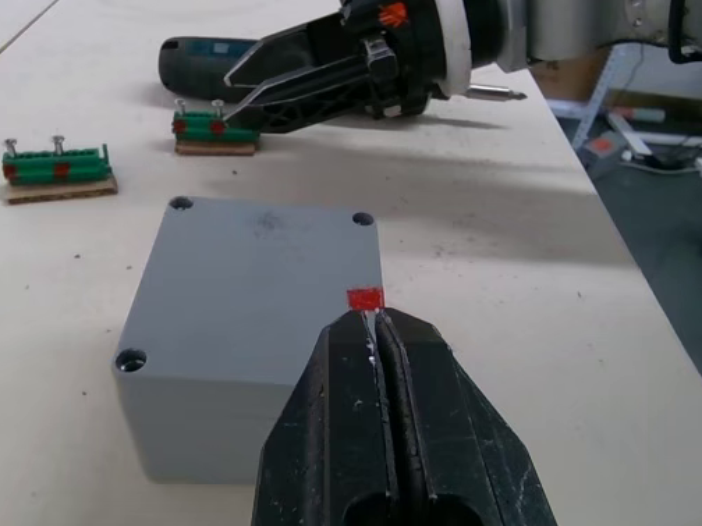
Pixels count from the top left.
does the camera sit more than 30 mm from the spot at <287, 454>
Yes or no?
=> yes
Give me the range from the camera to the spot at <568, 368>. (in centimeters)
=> It's roughly 22.8 cm from the lens.
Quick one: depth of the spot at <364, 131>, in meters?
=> 0.349 m from the camera.
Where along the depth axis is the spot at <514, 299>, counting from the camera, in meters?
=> It's about 0.254 m away.
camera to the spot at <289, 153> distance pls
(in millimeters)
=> Approximately 316 mm.
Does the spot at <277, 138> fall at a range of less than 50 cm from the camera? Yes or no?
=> yes
